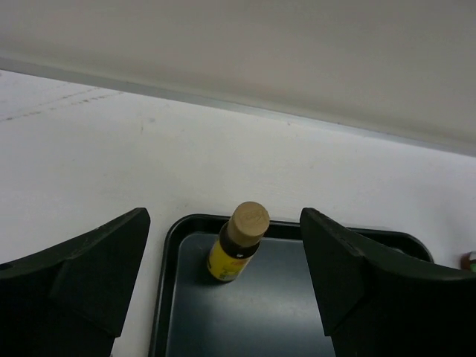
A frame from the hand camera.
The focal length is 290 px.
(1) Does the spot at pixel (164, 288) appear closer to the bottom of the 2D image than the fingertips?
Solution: Yes.
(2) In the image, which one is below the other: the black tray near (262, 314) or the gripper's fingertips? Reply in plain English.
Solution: The black tray near (262, 314) appears below the gripper's fingertips in the image.
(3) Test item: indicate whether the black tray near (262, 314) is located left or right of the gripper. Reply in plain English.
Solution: The black tray is positioned to the gripper's right.
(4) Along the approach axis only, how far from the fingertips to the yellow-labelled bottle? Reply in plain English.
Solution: Moving straight along its axis, the tool tip reaches the level of the yellow-labelled bottle after 3 cm.
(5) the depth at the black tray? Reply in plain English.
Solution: The distance between the lens and the black tray is 33 cm.
